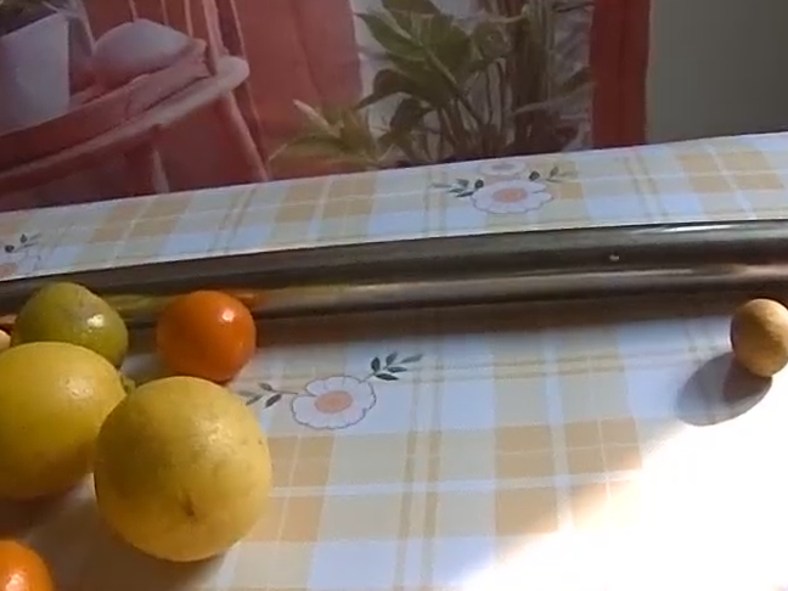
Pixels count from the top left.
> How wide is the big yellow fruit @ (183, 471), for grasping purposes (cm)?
It's about 5.5 centimeters across.
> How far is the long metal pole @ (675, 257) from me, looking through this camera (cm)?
Estimated at 32.5 centimeters.
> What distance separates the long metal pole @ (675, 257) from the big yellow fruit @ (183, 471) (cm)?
My estimate is 20.7 centimeters.
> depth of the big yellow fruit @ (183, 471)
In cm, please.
Looks like 26.2 centimeters.
